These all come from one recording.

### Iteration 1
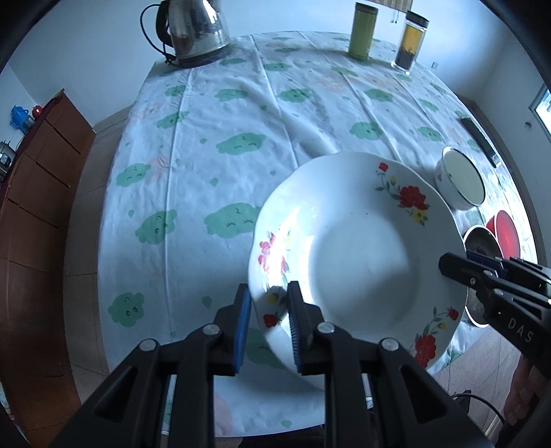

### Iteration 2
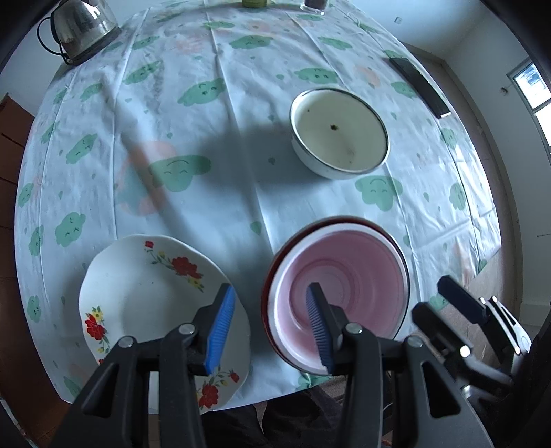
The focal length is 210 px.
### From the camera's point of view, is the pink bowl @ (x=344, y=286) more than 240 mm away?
no

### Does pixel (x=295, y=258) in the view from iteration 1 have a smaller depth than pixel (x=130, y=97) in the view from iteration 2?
yes

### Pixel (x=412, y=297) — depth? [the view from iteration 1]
137 mm

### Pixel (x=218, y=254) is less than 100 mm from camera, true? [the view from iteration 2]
no

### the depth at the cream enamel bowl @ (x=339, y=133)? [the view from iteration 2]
227 mm

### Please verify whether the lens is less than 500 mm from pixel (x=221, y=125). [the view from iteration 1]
yes

